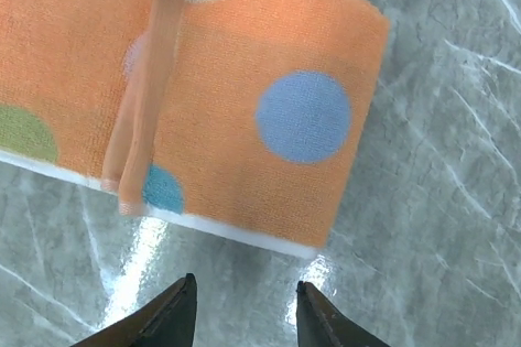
| the towel seen at (25, 57) depth estimate | 20.6 centimetres |
| gripper lateral delta to the towel seen at (25, 57) | Left: 11.0 centimetres |
